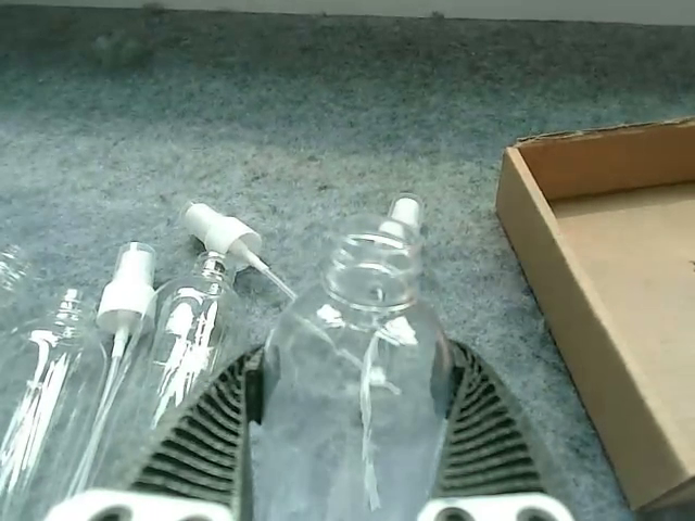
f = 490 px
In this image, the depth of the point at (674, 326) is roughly 212 mm.
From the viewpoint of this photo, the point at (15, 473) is 185 mm away.
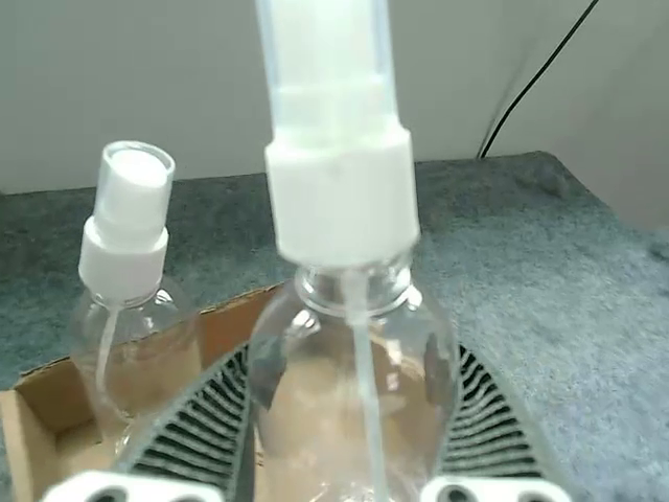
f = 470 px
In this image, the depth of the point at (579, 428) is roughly 249 mm.
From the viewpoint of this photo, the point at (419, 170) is 447 mm away.
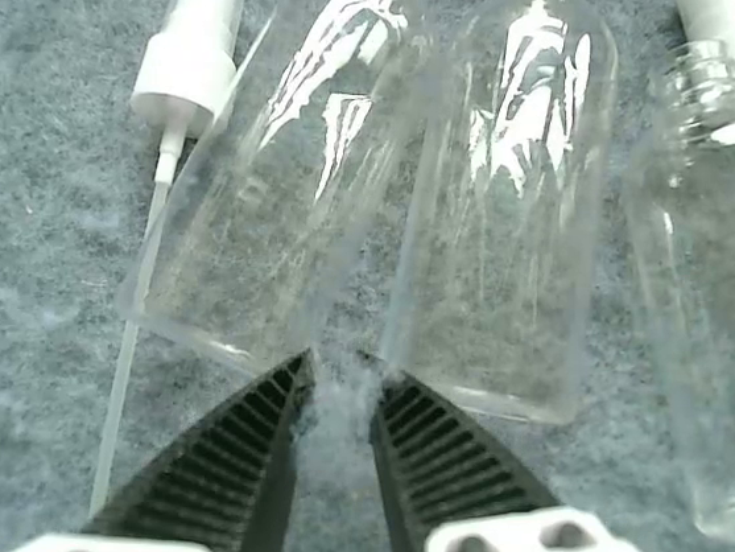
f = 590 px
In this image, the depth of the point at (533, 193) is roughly 155 mm.
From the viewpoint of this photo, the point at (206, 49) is 143 mm away.
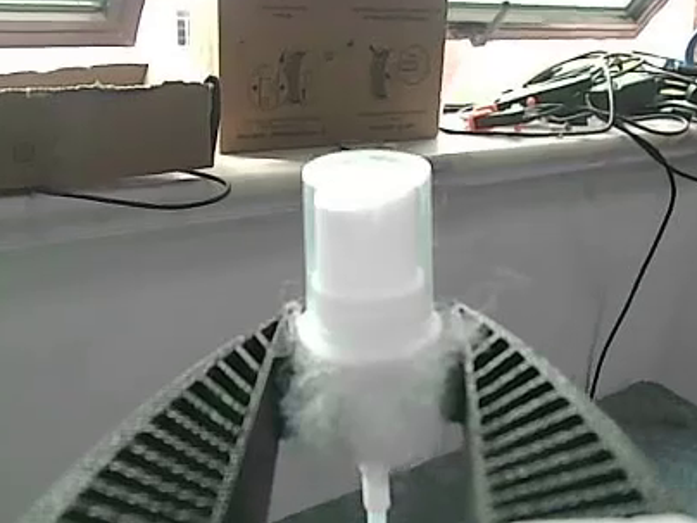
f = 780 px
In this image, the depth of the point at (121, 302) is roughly 482 mm.
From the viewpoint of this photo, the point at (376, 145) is 583 mm away.
